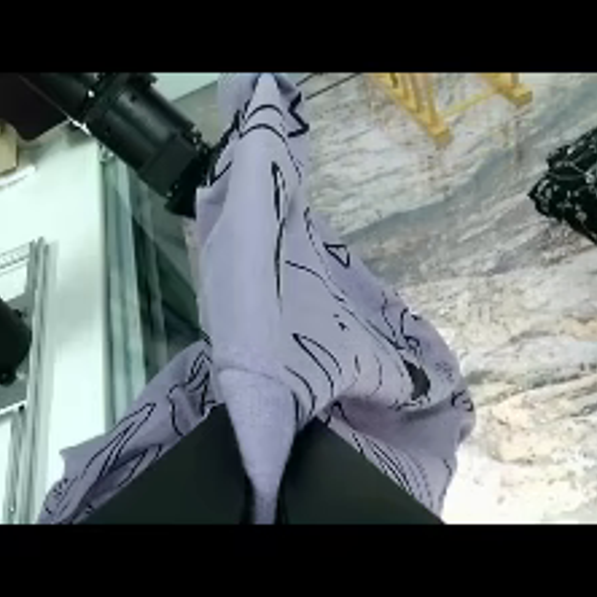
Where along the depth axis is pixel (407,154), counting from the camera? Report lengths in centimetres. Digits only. 77.3
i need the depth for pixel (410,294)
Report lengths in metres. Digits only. 0.606
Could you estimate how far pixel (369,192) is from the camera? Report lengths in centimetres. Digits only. 74.3
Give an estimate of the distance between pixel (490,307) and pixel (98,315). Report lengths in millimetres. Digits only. 450
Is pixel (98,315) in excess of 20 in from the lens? Yep.
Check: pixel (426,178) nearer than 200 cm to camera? Yep.
